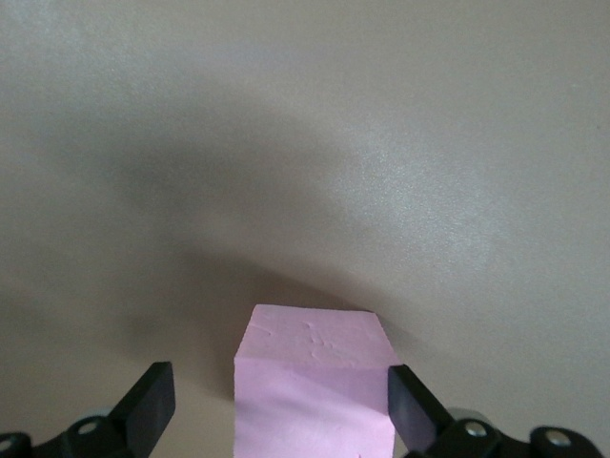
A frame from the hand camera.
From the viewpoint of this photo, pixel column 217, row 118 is 177 mm away.
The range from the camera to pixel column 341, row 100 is 175 mm.
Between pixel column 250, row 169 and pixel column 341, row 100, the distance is 55 mm.
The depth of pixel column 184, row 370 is 196 mm.
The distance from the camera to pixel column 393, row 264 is 186 mm.
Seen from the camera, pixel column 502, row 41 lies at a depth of 170 mm.
